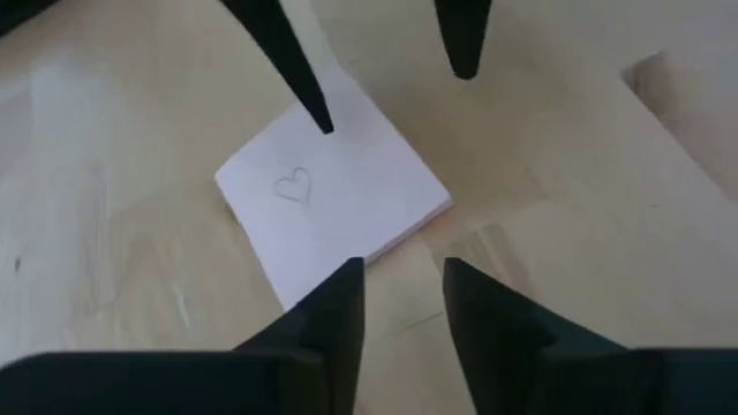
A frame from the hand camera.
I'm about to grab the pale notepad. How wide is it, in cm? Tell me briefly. The pale notepad: about 7.3 cm.
